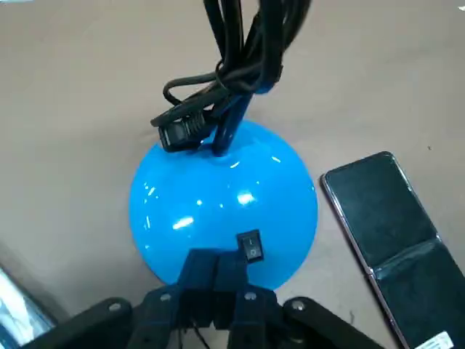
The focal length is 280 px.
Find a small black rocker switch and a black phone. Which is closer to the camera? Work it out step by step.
Small black rocker switch: pixel (252, 245), depth ≈ 17.3 cm
Black phone: pixel (396, 246), depth ≈ 21.8 cm
Compare the depths: 17.3 < 21.8
Closer: small black rocker switch
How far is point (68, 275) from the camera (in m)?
0.18
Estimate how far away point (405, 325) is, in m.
0.20
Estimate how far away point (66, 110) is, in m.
0.21
